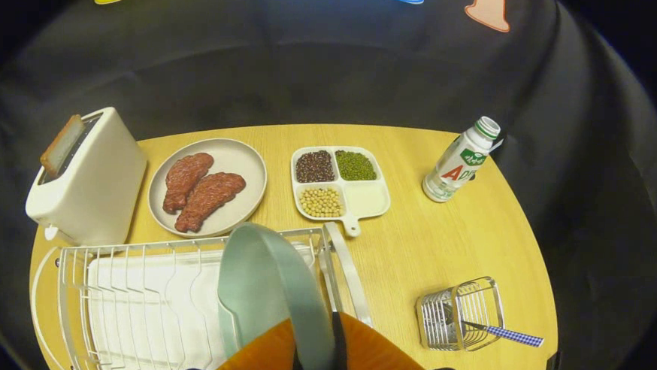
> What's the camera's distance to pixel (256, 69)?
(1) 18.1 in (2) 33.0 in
1
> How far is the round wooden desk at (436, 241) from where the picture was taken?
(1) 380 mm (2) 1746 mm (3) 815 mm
1
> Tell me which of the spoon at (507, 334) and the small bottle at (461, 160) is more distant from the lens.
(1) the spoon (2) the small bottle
2
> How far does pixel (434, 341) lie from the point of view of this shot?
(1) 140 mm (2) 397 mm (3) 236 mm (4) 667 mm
3
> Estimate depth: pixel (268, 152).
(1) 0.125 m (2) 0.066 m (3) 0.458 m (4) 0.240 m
3
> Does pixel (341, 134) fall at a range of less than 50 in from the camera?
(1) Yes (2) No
1
